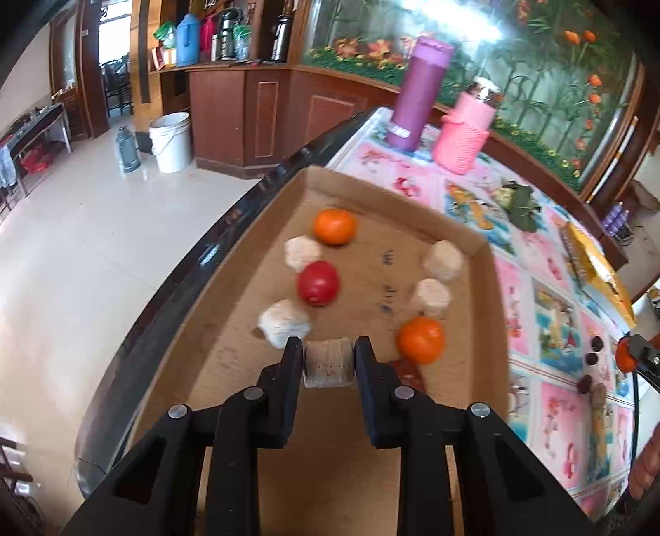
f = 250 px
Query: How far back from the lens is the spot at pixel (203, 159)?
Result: 140.9cm
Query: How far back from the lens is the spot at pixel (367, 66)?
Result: 91.7cm
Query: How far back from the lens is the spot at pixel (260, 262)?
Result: 19.8cm
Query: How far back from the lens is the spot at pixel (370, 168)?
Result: 33.1cm
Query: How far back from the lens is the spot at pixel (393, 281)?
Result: 21.0cm
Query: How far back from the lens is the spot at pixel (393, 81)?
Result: 94.6cm
